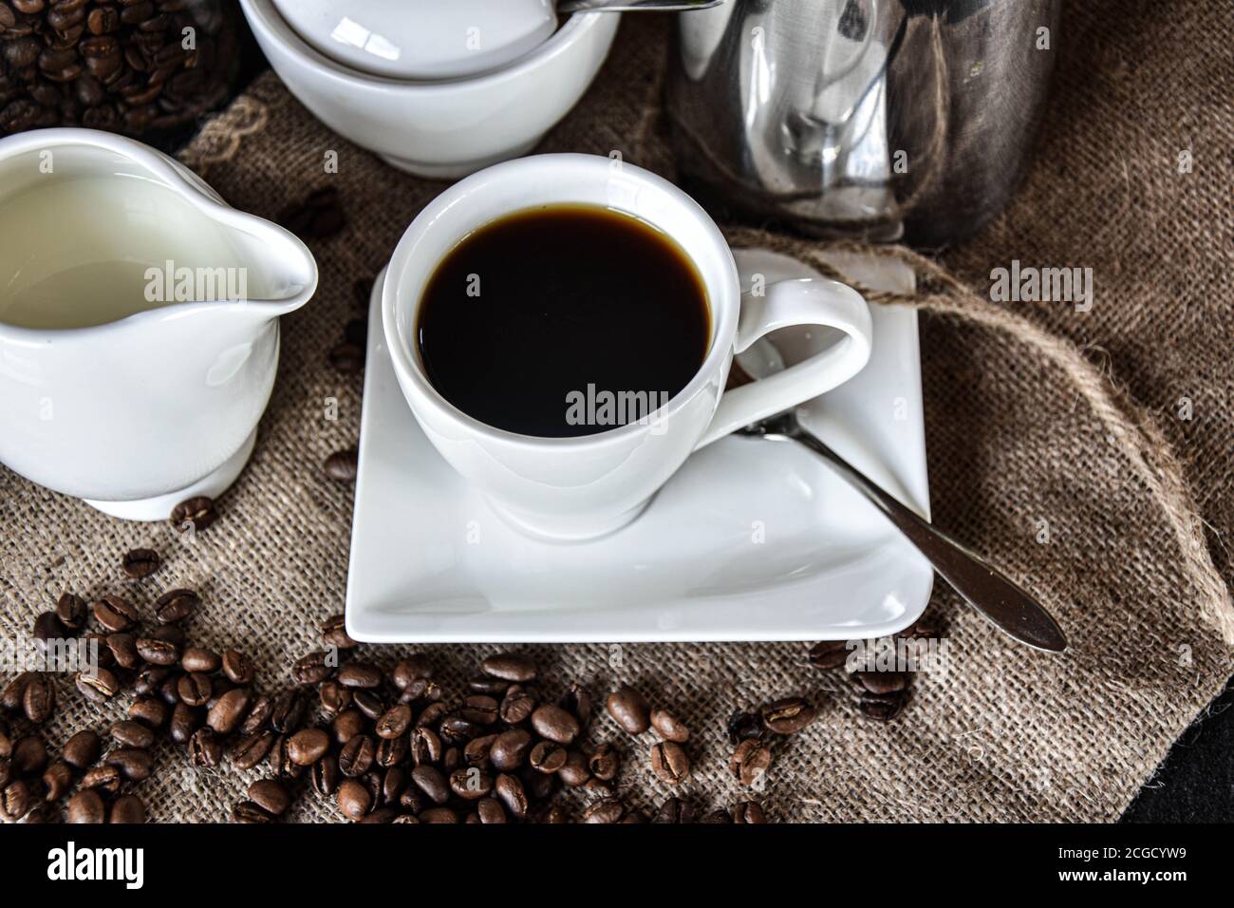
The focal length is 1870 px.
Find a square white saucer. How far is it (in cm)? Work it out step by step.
Position in the image: (682, 541)
Edges: (352, 571), (925, 482)
Size in the image = sqrt((925 - 352)^2 + (571 - 482)^2) = 580 px
Actual size ≈ 14.2 cm
Depth = focal length * actual size / size in the image = 1870 * 14.2 / 580 = 45.8 cm
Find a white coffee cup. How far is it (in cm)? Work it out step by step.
Position in the image: (678, 425)
Edges: (389, 344), (867, 358)
Size in the image = sqrt((867 - 389)^2 + (358 - 344)^2) = 478 px
Actual size ≈ 10.7 cm
Depth = focal length * actual size / size in the image = 1870 * 10.7 / 478 = 41.9 cm
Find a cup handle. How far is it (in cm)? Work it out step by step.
Position in the image: (805, 372)
Edges: (696, 450), (851, 288)
Size in the image = sqrt((851 - 696)^2 + (450 - 288)^2) = 224 px
Actual size ≈ 5.0 cm
Depth = focal length * actual size / size in the image = 1870 * 5.0 / 224 = 41.7 cm
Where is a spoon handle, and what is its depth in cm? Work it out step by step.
Position in the image: (954, 562)
Edges: (796, 428), (1062, 649)
Size in the image = sqrt((1062 - 796)^2 + (649 - 428)^2) = 346 px
Actual size ≈ 8.3 cm
Depth = focal length * actual size / size in the image = 1870 * 8.3 / 346 = 44.9 cm
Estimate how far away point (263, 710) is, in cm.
45.5
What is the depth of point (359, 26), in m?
0.448
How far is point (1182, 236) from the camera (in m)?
0.502
